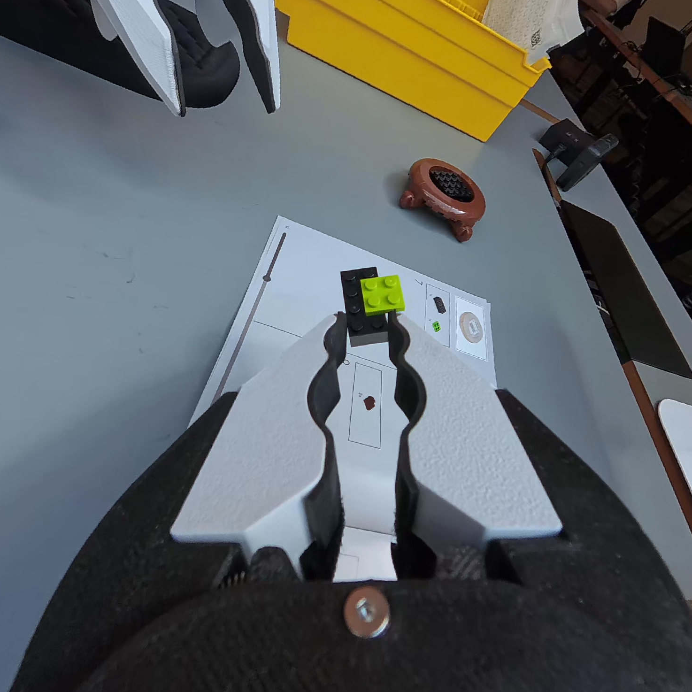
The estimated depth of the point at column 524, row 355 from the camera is 11.4 inches.
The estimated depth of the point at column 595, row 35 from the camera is 90.3 inches.
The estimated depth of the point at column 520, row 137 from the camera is 21.8 inches.
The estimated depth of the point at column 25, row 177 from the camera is 8.6 inches.
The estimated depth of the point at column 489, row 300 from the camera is 12.2 inches.
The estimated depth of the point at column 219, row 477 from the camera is 2.9 inches.
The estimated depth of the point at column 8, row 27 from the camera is 10.5 inches.
